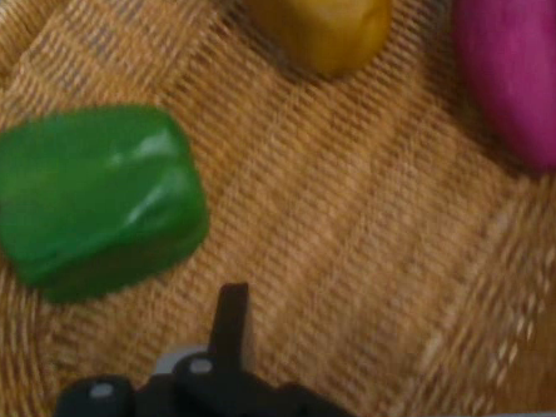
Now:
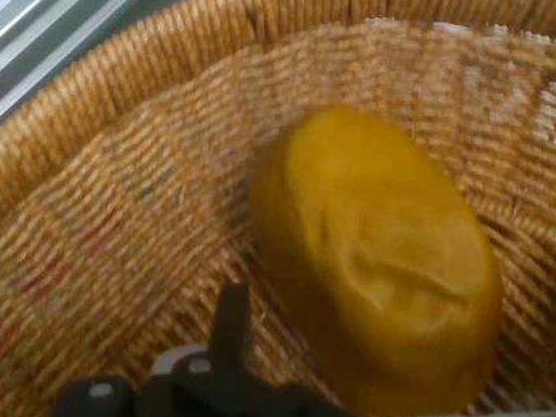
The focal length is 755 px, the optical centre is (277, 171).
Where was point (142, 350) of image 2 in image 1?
[172, 79]
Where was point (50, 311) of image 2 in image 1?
[107, 57]
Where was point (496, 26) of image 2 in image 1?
out of view
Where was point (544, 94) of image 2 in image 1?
out of view
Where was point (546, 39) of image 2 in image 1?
out of view
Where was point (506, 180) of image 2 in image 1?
out of view
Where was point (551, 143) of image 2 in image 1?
out of view
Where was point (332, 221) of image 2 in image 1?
out of view
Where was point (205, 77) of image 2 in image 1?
out of view
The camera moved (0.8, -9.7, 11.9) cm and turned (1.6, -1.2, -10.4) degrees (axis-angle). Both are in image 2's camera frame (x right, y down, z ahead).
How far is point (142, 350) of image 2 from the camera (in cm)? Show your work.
Match in image 1: (172, 79)
Lens distortion: small
Without the rotation = (172, 79) rotated by (-1.6, 1.2, 10.4) degrees = (205, 85)
Parallax in y = 85 - 350 = -265 px
Pixels from centre = 85 - 171 = -86 px
Depth = (focal length * move down - pixels from centre * move ahead) / parallax = (755 * (-9.7) - (-86) * 11.9) / (-265) = (-7323.5 - (-1023.4)) / (-265) = -6300.1 / (-265) = 23.8 cm
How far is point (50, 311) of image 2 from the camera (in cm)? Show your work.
Match in image 1: (107, 57)
Lens distortion: small
Without the rotation = (107, 57) rotated by (-1.6, 1.2, 10.4) degrees = (145, 52)
Parallax in y = 52 - 311 = -259 px
Pixels from centre = 52 - 171 = -119 px
Depth = (focal length * move down - pixels from centre * move ahead) / parallax = (755 * (-9.7) - (-119) * 11.9) / (-259) = (-7323.5 - (-1416.1)) / (-259) = -5907.4 / (-259) = 22.8 cm
